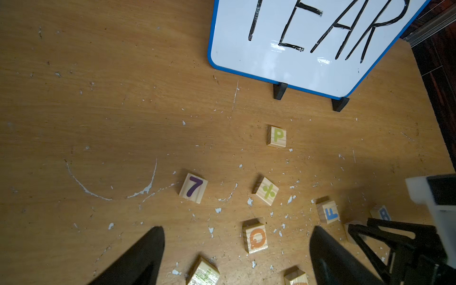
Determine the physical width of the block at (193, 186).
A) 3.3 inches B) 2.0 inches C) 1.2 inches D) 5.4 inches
C
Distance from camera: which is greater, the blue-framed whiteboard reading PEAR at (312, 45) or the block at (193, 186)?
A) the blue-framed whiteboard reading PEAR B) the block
A
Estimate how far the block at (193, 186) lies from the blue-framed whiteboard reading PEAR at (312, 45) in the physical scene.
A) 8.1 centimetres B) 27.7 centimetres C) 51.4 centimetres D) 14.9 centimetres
B
